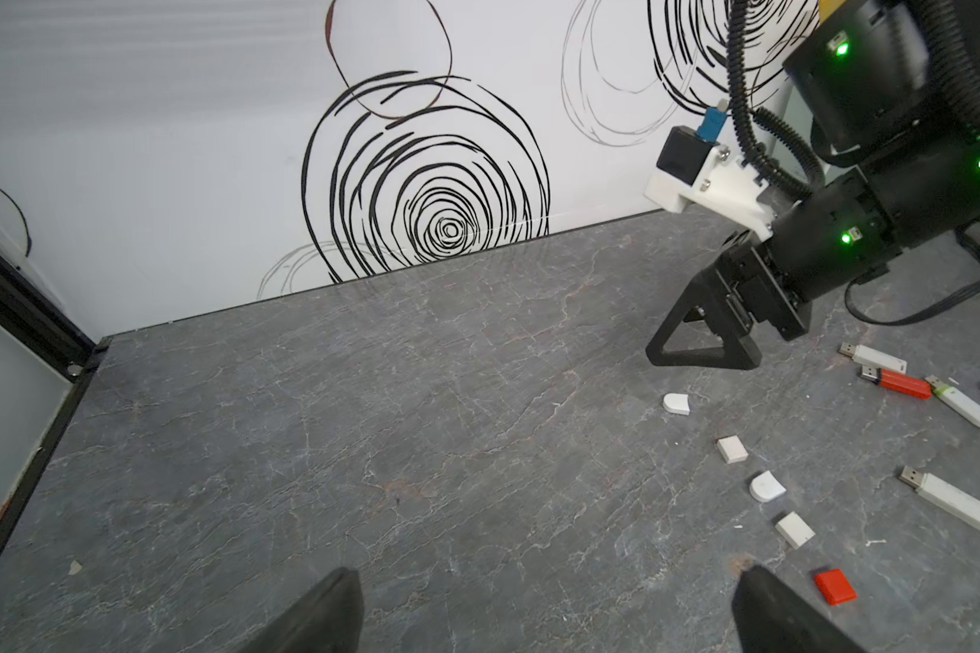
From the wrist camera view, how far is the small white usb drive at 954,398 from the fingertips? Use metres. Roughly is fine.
0.44 m.

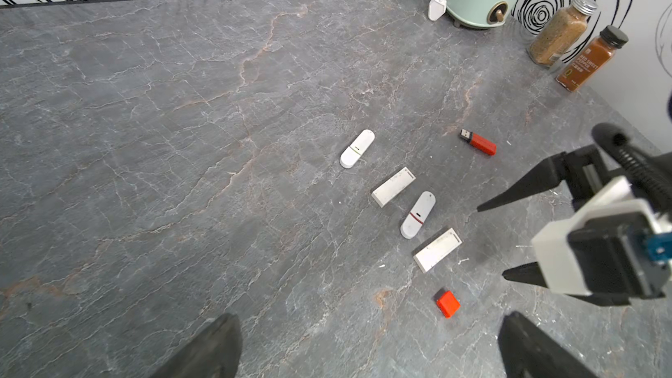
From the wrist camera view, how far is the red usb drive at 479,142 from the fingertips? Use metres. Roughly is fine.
0.33 m.

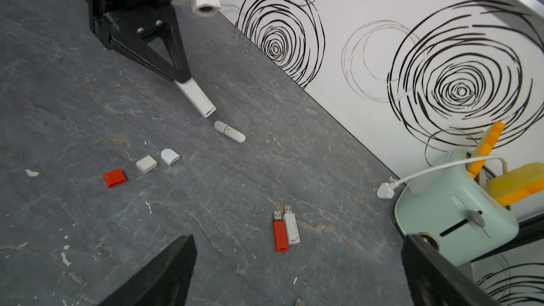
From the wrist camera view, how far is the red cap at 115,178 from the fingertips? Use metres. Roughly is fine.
0.27 m.

